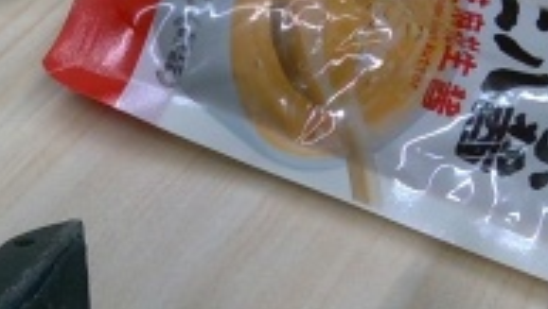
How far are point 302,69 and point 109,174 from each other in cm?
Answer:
It's about 5.0 cm.
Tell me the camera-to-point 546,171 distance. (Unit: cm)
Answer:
About 13.6 cm from the camera.
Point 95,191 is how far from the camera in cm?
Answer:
Its depth is about 13.8 cm.
